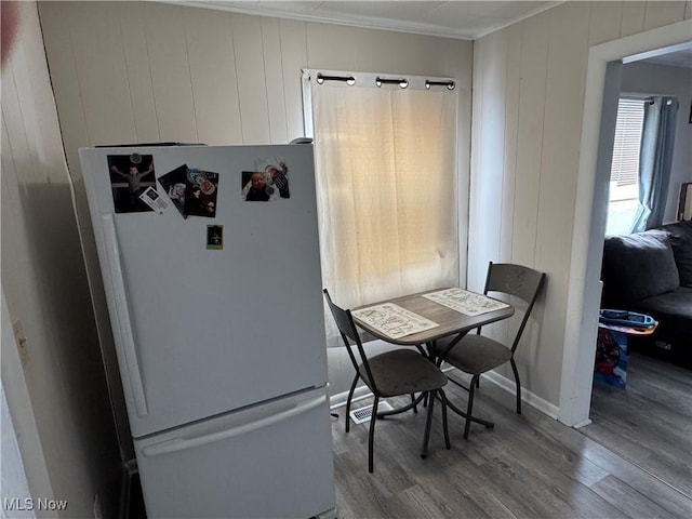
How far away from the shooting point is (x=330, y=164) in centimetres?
232

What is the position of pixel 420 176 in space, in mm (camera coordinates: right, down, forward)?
(481, -537, 2621)

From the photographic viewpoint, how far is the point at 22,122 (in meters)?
1.18

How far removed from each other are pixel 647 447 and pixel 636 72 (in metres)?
3.04

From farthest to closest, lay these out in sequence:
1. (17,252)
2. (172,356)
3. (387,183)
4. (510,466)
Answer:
(387,183), (510,466), (172,356), (17,252)

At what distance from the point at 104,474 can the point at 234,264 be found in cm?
112

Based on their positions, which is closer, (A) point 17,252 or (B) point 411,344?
(A) point 17,252

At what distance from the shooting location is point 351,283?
252cm

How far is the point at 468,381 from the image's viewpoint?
116 inches

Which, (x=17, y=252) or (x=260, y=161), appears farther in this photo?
(x=260, y=161)

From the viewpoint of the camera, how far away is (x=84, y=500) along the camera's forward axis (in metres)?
1.30

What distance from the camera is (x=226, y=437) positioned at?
4.90 ft

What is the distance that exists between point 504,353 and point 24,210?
2.36 metres

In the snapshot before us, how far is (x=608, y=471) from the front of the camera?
2029 millimetres

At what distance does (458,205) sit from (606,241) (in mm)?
1350

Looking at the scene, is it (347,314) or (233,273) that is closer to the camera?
(233,273)

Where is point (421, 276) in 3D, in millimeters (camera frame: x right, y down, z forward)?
(514, 115, 2766)

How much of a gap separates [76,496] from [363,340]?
1.73 metres

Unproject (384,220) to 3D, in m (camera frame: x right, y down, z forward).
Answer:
(0.24, -0.25, 2.55)

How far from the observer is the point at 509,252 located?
2.68 m

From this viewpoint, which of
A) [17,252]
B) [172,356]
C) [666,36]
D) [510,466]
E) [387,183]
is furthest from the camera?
[387,183]

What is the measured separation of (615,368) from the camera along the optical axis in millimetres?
2750

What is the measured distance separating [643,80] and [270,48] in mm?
3358
